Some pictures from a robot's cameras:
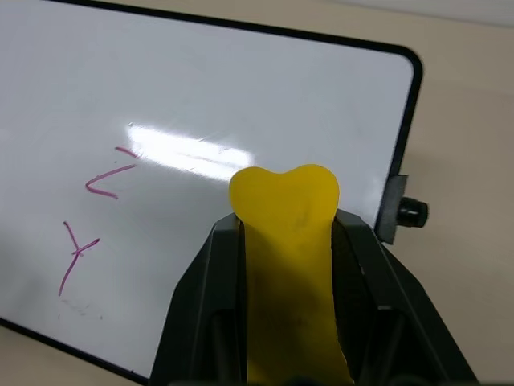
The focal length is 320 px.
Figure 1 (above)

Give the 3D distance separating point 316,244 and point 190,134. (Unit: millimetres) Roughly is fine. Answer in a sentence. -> The distance from point 316,244 to point 190,134 is 109 millimeters.
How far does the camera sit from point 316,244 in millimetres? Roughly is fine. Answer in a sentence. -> From the lens, point 316,244 is about 88 millimeters away.
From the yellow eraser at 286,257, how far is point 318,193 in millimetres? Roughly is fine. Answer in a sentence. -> The yellow eraser at 286,257 and point 318,193 are 20 millimeters apart.
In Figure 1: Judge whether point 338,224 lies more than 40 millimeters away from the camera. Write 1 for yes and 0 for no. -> 1
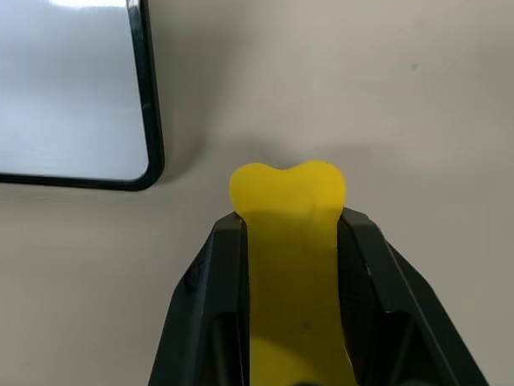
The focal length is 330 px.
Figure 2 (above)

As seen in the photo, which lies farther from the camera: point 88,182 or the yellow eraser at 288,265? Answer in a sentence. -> Checking point 88,182 against the yellow eraser at 288,265, the farther from the camera turns out to be point 88,182.
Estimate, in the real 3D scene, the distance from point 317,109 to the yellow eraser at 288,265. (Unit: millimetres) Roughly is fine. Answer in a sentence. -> The distance separating point 317,109 and the yellow eraser at 288,265 is roughly 60 millimeters.
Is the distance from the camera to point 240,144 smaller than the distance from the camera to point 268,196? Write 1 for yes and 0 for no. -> 0
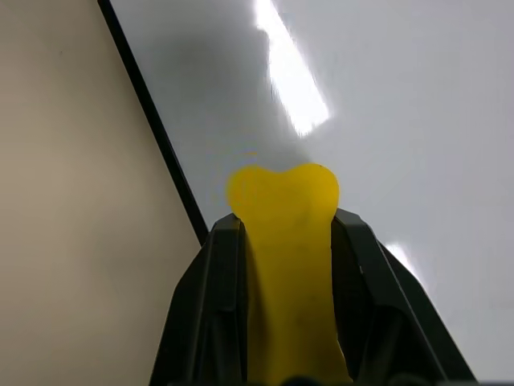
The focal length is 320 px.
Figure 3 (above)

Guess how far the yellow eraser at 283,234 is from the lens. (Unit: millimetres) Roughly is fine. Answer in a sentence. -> The yellow eraser at 283,234 has a depth from the camera of 86 millimeters.
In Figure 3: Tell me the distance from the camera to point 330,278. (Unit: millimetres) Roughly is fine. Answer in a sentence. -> The camera is separated from point 330,278 by 83 millimeters.
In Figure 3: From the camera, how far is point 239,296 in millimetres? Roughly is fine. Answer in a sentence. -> From the lens, point 239,296 is about 66 millimeters away.
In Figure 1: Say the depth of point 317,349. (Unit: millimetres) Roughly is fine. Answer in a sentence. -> Measured from the camera, point 317,349 is 84 millimeters away.
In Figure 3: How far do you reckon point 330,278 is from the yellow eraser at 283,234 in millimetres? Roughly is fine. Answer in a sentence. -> A string stretched from point 330,278 to the yellow eraser at 283,234 would measure 17 millimeters.
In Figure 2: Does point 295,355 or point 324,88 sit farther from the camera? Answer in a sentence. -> Ranking point 295,355 and point 324,88 by depth, the farther comes out as point 324,88.
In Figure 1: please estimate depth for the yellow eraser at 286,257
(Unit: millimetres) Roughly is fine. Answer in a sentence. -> The camera depth at the yellow eraser at 286,257 is 89 millimeters.
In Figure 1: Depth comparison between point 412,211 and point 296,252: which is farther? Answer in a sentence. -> Checking point 412,211 against point 296,252, the farther from the camera turns out to be point 412,211.
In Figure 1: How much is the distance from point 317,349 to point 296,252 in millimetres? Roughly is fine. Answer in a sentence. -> Point 317,349 and point 296,252 sit about 26 millimeters from each other.
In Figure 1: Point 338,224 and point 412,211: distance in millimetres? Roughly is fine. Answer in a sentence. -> A string stretched from point 338,224 to point 412,211 would measure 65 millimeters.
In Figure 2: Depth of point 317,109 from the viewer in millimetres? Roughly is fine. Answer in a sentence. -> In camera coordinates, point 317,109 has a depth of 119 millimeters.
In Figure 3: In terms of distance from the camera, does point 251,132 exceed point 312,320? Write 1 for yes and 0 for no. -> 1
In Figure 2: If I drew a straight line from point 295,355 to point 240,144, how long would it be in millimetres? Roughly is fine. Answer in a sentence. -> The distance separating point 295,355 and point 240,144 is roughly 72 millimeters.
